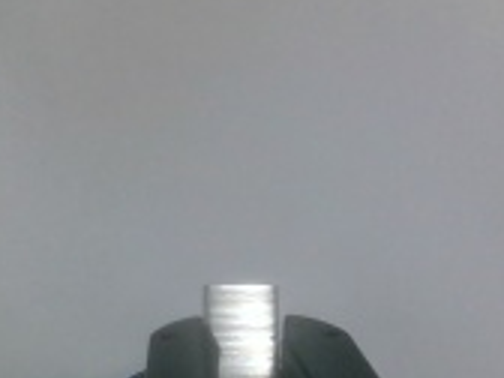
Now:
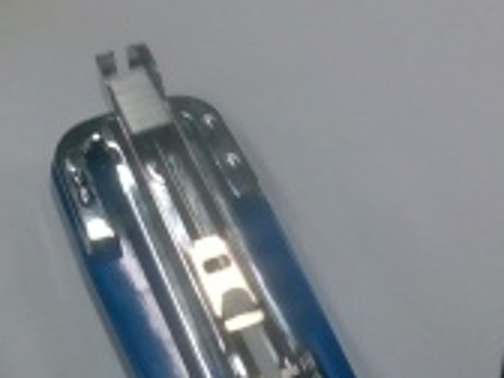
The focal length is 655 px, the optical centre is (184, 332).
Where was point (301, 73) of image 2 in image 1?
[434, 346]
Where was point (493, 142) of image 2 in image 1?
out of view
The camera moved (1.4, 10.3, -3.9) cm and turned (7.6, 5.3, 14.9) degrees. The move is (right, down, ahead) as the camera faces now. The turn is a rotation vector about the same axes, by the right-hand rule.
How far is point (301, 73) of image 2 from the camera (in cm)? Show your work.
Same point in image 1: (434, 346)
Lens distortion: small
Corrected for the turn = (434, 346) rotated by (-7.6, -5.3, -14.9) degrees = (375, 375)
Shift in y = 375 - 73 = 302 px
Pixels from centre = 375 - 332 = 43 px
Depth = (focal length · move down - pixels from centre · move ahead) / shift = (655 · 10.3 - 43 · (-3.9)) / 302 = (6746.5 - (-167.7)) / 302 = 6914.2 / 302 = 22.9 cm
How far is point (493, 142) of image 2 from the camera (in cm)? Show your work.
Same point in image 1: out of view, so can't triangulate
Depth ≈ 20.5 cm
